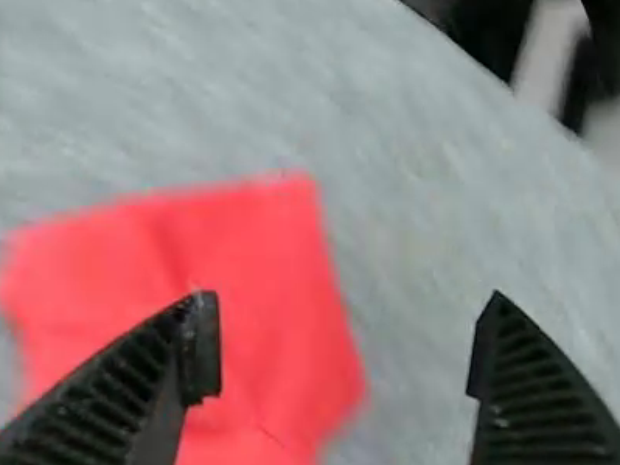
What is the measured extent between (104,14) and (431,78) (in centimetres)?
19.2

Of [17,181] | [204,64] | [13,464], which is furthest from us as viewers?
[204,64]

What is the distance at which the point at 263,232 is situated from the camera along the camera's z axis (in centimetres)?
34.4

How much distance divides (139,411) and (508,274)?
0.338 metres

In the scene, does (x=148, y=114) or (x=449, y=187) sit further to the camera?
(x=449, y=187)

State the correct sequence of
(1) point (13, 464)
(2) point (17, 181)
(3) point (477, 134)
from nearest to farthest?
(1) point (13, 464) → (2) point (17, 181) → (3) point (477, 134)

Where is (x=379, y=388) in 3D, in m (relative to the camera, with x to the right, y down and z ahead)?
(0.033, 0.075, 0.352)

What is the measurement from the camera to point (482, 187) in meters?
0.418

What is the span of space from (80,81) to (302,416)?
0.188 metres

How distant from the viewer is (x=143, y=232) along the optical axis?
0.315 meters

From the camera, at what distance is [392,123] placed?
0.402 meters

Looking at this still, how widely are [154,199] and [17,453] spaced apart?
0.797ft

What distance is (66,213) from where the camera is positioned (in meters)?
0.307

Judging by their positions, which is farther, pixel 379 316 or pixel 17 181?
pixel 379 316

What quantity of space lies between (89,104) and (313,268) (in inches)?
5.29

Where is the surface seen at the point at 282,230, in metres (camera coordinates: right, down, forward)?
(-0.014, -0.001, 0.349)

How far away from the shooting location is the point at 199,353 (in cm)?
12.0

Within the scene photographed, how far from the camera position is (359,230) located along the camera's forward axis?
14.84 inches

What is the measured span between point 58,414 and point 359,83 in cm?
32.8

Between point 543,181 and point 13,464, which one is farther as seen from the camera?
point 543,181

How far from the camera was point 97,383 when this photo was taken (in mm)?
103

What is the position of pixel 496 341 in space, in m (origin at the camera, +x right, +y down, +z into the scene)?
(0.029, 0.017, 0.115)

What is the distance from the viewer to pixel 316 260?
35.3 cm
